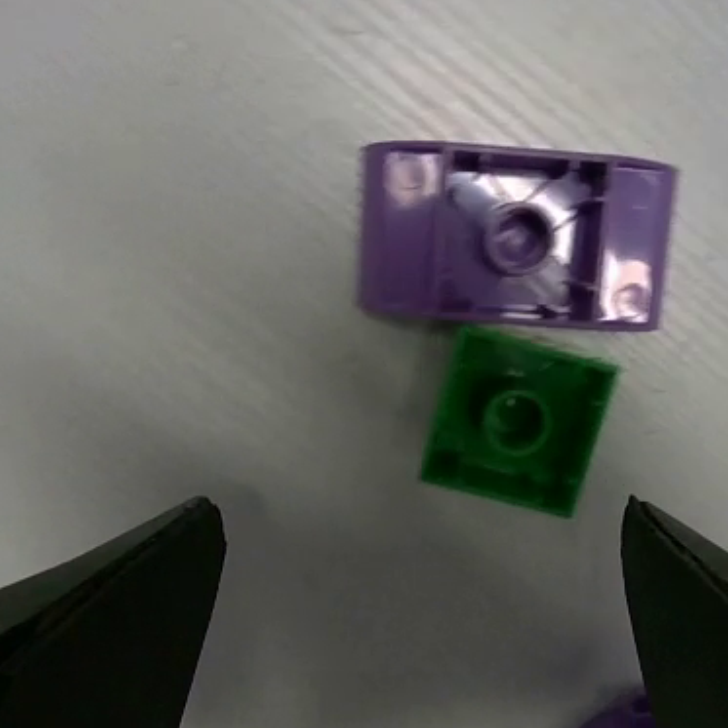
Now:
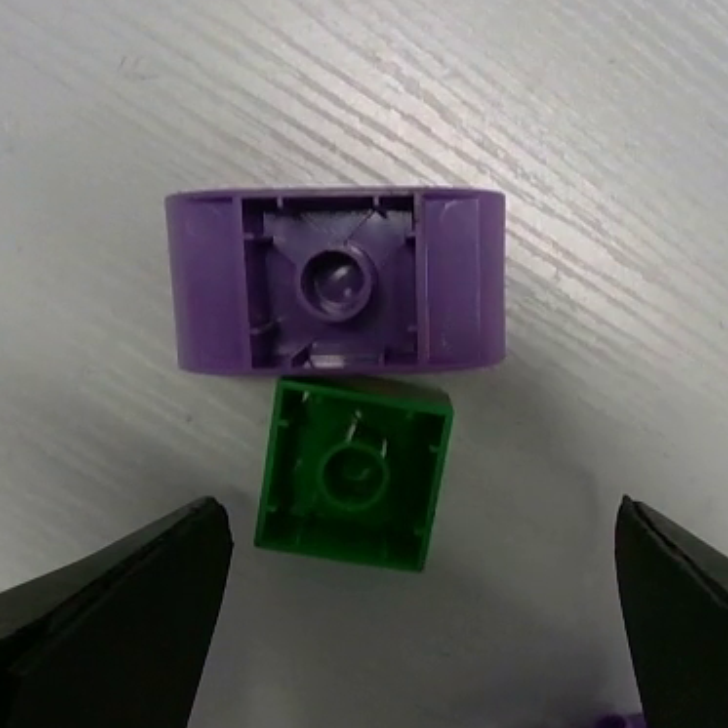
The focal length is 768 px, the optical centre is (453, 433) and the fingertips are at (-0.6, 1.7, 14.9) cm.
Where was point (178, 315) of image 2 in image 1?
[366, 255]
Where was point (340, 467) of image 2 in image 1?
[505, 413]
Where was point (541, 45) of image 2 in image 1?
[722, 35]
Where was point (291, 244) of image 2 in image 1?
[479, 200]
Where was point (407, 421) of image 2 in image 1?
[574, 374]
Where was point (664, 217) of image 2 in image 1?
out of view
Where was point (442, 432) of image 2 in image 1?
[606, 388]
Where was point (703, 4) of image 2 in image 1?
out of view
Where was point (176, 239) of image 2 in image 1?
[376, 184]
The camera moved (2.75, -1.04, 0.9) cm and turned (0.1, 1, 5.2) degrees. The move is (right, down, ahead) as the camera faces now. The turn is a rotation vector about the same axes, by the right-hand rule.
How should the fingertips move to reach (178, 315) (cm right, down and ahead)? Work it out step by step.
Same point in image 1: (366, 255)
Lens distortion: small
With the camera's turn undone = (366, 255) rotated by (-0.1, -1, -5.2) degrees = (337, 265)
Parallax in x = 337 - 178 = 159 px
Pixels from centre = 337 - 453 = -116 px
Depth = (focal length * move right - pixels from centre * move ahead) / parallax = (768 * 2.75 - (-116) * 0.9) / 159 = (2112 - (-104.4)) / 159 = 2216.4 / 159 = 13.9 cm
Right of the camera = (x - centre x) * depth / focal length = (178 - 453) * 13.9 / 768 = -5.0 cm
Down from the camera = (y - centre y) * depth / focal length = (315 - 433) * 13.9 / 768 = -2.1 cm
From the fingertips = (right, down, depth) - fingertips = (-5.0, -2.1, 13.9) - (-0.6, 1.7, 14.9) = (-4.4, -3.8, -1.0) cm
Would the fingertips close on that exact spot? no
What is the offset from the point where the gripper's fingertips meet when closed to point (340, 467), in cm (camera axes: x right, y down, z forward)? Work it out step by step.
Same point in image 1: (505, 413)
Lens distortion: small
With the camera's turn undone = (505, 413) rotated by (-0.1, -1, -5.2) degrees = (490, 410)
Parallax in x = 490 - 340 = 150 px
Pixels from centre = 490 - 453 = 37 px
Depth = (focal length * move right - pixels from centre * move ahead) / parallax = (768 * 2.75 - 37 * 0.9) / 150 = (2112 - 33.3) / 150 = 2078.7 / 150 = 13.9 cm
Right of the camera = (x - centre x) * depth / focal length = (340 - 453) * 13.9 / 768 = -2.0 cm
Down from the camera = (y - centre y) * depth / focal length = (467 - 433) * 13.9 / 768 = 0.6 cm
From the fingertips = (right, down, depth) - fingertips = (-2.0, 0.6, 13.9) - (-0.6, 1.7, 14.9) = (-1.4, -1.1, -1.0) cm
Would the fingertips close on that exact spot? maybe
